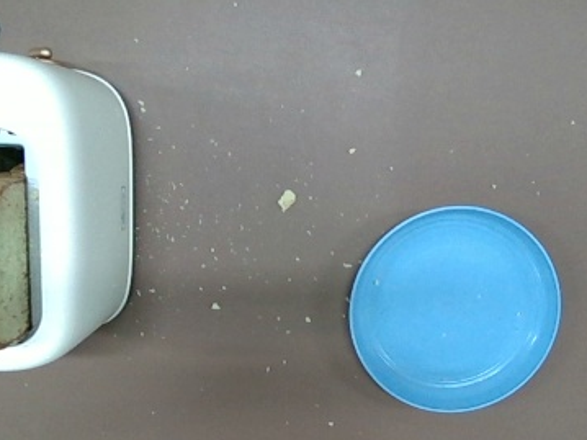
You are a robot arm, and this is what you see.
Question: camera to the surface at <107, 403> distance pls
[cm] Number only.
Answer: 61.8

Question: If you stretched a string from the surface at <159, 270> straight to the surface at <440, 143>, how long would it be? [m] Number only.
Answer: 0.289

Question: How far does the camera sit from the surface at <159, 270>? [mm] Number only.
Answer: 602

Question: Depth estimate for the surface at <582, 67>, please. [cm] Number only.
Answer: 58.0

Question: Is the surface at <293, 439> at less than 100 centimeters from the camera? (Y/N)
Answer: Y

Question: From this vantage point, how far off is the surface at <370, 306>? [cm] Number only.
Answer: 59.6

